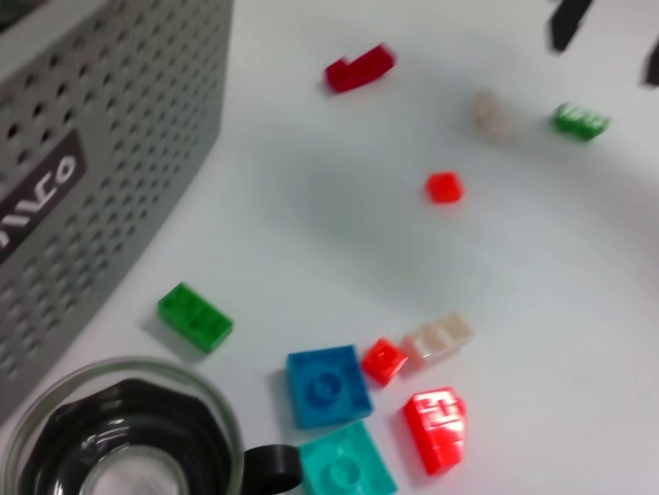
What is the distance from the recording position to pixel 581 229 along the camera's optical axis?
1.217 feet

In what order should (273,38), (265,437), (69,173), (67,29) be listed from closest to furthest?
(67,29) < (69,173) < (265,437) < (273,38)

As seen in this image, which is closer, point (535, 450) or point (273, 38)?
point (535, 450)

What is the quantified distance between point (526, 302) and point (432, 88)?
170 mm

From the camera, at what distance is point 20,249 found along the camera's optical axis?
19.3 centimetres

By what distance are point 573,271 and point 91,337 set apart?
25.3cm

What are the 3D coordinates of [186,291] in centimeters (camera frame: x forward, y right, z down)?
(28.4, -6.2, 1.8)

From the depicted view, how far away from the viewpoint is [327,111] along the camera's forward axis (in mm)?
393

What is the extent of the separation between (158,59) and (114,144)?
0.035 metres

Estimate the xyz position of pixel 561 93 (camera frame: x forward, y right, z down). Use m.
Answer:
(0.448, 0.169, -0.112)

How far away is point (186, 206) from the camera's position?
32.9 centimetres

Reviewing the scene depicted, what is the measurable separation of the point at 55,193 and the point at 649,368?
28.8cm

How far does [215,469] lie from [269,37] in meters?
0.296

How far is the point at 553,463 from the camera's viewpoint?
0.924 feet

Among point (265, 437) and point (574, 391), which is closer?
point (265, 437)

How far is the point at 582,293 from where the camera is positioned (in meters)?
0.343

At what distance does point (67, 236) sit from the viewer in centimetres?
21.7

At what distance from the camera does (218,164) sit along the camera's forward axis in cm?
35.1

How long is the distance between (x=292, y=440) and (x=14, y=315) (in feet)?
0.399

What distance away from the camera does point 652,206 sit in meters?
0.394

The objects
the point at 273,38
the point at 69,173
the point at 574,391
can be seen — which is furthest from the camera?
the point at 273,38

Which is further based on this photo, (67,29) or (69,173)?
(69,173)

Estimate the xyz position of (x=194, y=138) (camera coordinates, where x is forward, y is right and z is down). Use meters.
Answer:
(0.298, -0.061, -0.054)
